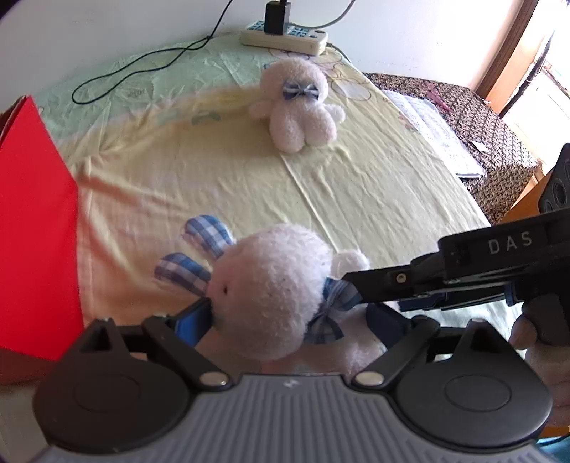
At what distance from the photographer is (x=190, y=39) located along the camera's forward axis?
41.4 cm

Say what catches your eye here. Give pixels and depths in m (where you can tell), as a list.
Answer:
- bed sheet (356, 192): 0.257 m
- red box (32, 221)

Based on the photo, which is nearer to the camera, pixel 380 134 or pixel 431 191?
pixel 431 191

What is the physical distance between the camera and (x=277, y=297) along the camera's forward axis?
0.115 m

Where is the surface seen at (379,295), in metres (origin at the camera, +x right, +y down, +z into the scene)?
(0.041, 0.028, 0.121)

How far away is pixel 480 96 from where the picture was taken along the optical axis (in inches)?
34.30

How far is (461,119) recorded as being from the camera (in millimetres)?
655

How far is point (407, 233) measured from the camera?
24.2cm

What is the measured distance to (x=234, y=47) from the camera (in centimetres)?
40.2

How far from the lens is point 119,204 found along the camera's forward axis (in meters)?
0.213

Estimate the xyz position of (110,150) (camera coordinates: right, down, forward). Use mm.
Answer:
(-204, -96, 233)

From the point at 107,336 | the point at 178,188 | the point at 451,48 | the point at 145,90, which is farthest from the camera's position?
the point at 451,48

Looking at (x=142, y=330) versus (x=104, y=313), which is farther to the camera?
(x=104, y=313)

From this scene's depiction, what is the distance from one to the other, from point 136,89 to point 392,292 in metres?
0.427

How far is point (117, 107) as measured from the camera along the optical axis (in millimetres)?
285

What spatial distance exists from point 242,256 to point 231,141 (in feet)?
0.611

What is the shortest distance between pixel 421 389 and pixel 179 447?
55 mm

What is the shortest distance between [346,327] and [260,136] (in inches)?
8.86
